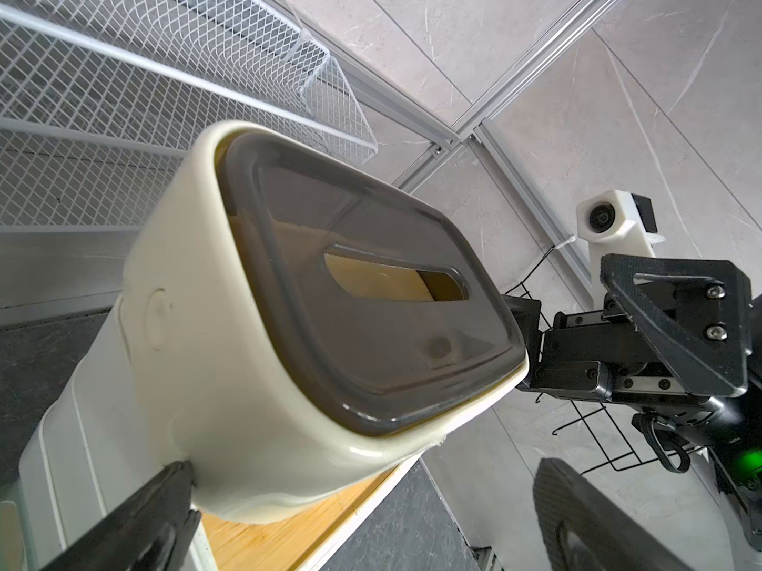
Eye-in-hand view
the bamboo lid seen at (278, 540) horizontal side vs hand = Left.
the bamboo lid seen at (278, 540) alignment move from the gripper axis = 1.2 in to the left, 1.8 in down.
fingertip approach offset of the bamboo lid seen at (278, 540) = 0.5 in.
